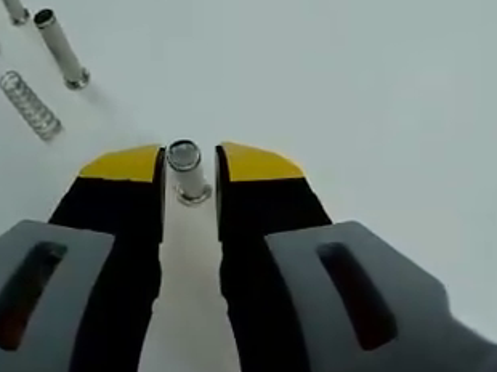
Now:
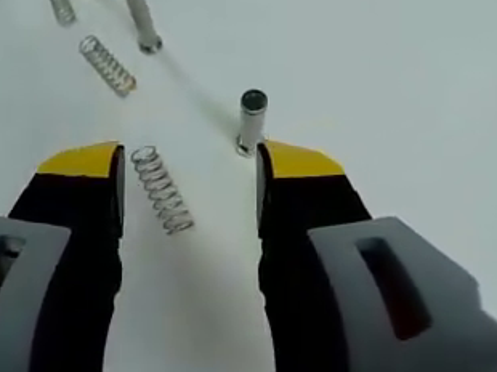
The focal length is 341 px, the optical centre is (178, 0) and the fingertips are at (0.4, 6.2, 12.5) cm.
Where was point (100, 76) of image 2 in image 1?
[22, 117]
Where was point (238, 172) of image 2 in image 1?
[181, 220]
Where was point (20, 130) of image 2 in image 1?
out of view
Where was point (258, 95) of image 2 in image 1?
[189, 146]
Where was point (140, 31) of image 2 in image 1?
[61, 65]
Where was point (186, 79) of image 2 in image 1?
[118, 115]
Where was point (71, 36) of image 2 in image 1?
out of view
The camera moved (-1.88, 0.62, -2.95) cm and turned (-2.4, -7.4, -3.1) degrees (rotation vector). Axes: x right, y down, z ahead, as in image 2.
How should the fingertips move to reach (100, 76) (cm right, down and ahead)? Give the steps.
In image 1: (22, 117)
Lens distortion: too large to triangulate
Estimated depth ≈ 22.6 cm
Right of the camera ≈ -5.4 cm
Down from the camera ≈ 5.2 cm
From the fingertips = (right, down, depth) - fingertips = (-5.4, 5.2, 22.6) - (0.4, 6.2, 12.5) = (-5.8, -1.0, 10.1) cm
If I closed now, would that point be between the fingertips? no
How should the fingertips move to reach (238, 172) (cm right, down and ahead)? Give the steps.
In image 1: (181, 220)
Lens distortion: too large to triangulate
Estimated depth ≈ 16.7 cm
Right of the camera ≈ 3.2 cm
Down from the camera ≈ 9.4 cm
From the fingertips = (right, down, depth) - fingertips = (3.2, 9.4, 16.7) - (0.4, 6.2, 12.5) = (2.8, 3.2, 4.2) cm
If I closed now, would that point be between the fingertips? no
